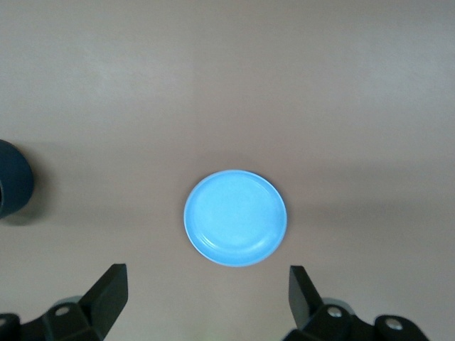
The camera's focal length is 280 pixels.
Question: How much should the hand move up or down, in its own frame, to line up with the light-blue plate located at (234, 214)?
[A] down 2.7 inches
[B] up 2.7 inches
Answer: [A] down 2.7 inches

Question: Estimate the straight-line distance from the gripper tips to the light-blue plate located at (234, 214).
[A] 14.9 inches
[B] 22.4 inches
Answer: [A] 14.9 inches

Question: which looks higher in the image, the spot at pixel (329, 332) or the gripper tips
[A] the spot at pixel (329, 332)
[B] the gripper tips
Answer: [B] the gripper tips

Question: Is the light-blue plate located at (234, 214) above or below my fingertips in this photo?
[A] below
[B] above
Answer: [B] above

